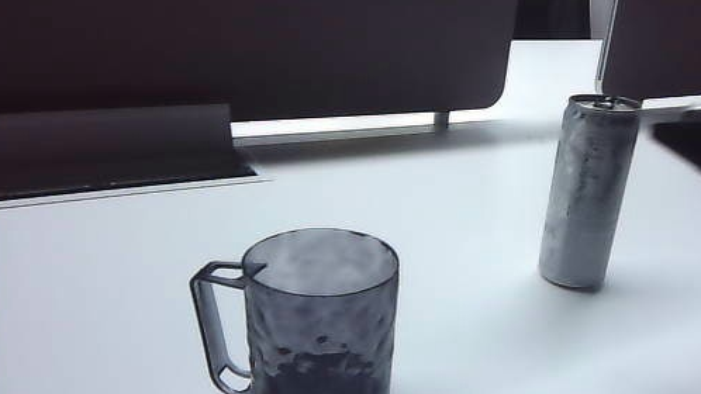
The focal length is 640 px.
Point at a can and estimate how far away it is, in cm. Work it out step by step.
Pixel: (598, 131)
Edge pixels: (571, 286), (605, 96)
Apparent span = √((605 − 571)² + (286 − 96)²) = 193 px
Actual span ≈ 14.9 cm
Distance = focal length × actual span ÷ apparent span = 640 × 14.9 ÷ 193 = 49.4 cm
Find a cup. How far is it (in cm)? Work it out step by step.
Pixel: (296, 279)
Edge pixels: (203, 343), (392, 343)
Apparent span = 392 − 203 = 189 px
Actual span ≈ 10.3 cm
Distance = focal length × actual span ÷ apparent span = 640 × 10.3 ÷ 189 = 34.9 cm
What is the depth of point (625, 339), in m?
0.457
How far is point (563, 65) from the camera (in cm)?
151.2
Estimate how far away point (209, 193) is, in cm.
63.2
